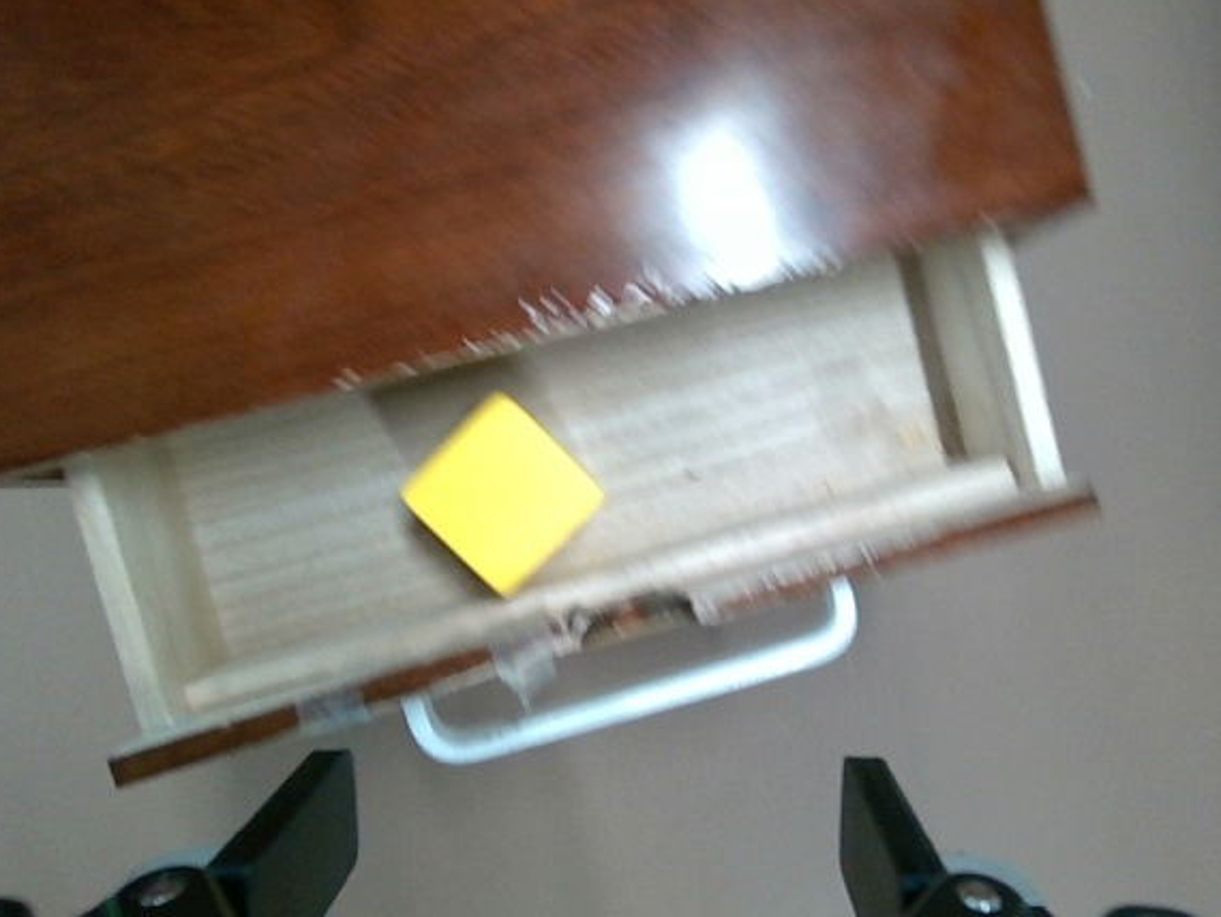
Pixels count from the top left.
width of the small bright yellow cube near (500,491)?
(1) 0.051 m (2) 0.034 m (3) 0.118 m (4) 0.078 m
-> 1
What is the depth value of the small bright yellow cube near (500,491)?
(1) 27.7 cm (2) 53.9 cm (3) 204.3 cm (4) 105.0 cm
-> 1
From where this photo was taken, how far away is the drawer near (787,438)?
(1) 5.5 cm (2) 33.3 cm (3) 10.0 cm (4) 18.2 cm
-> 2
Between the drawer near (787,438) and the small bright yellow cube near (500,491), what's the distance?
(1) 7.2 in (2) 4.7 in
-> 2
